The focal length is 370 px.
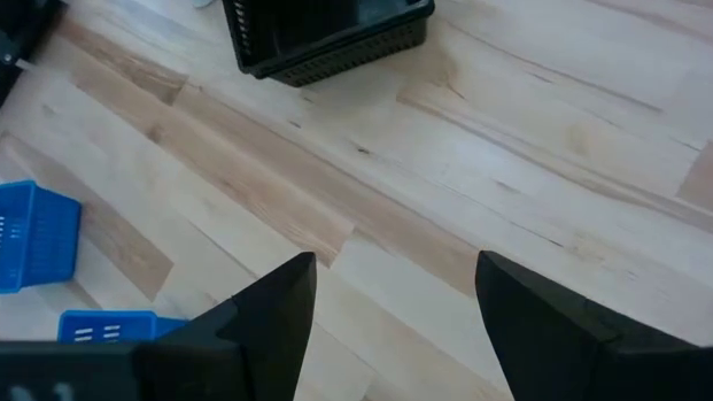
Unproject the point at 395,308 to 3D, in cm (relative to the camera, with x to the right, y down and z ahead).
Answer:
(3.1, 8.6, 29.5)

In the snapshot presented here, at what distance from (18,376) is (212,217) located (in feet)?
1.18

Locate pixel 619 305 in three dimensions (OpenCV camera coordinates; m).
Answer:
(0.175, 0.070, 0.240)

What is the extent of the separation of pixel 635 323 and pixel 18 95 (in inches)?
28.83

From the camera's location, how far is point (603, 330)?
0.201 feet

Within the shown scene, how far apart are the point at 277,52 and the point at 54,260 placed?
0.33 metres

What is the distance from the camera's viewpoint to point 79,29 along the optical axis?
0.52 metres

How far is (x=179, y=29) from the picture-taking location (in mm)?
447

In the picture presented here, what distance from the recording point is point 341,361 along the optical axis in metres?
0.30

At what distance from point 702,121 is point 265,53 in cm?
34.5

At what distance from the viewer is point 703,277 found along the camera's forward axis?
0.23m

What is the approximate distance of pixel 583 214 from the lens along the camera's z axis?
258 millimetres

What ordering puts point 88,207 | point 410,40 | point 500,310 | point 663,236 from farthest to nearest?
1. point 88,207
2. point 410,40
3. point 663,236
4. point 500,310

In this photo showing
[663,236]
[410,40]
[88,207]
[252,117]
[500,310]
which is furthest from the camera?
[88,207]

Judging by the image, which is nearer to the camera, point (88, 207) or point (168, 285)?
point (168, 285)

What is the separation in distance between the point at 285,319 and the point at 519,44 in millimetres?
304

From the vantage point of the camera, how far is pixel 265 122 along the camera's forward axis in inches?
14.80

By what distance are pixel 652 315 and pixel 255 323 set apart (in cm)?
27.3

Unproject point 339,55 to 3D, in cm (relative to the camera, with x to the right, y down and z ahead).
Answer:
(-1.4, -12.2, 31.6)

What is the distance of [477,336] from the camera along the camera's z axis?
0.884 feet

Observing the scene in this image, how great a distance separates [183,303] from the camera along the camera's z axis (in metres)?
0.37

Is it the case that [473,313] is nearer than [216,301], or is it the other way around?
[473,313]
